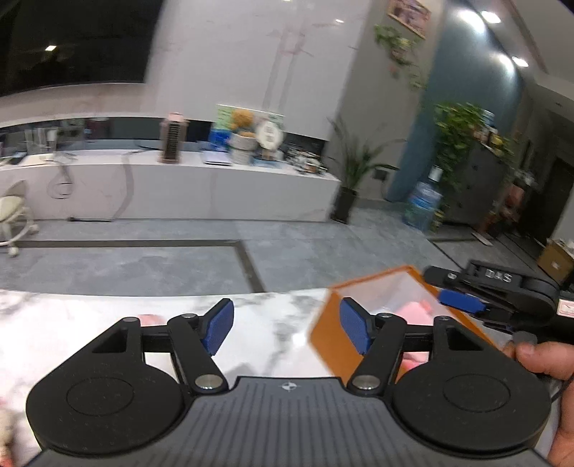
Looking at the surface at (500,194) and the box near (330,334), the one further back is the surface at (500,194).
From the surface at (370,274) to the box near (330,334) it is 109 cm.
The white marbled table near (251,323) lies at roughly 41 cm from the camera.
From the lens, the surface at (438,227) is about 241 cm away.
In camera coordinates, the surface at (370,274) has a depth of 139 cm.
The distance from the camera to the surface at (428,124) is 195 cm.
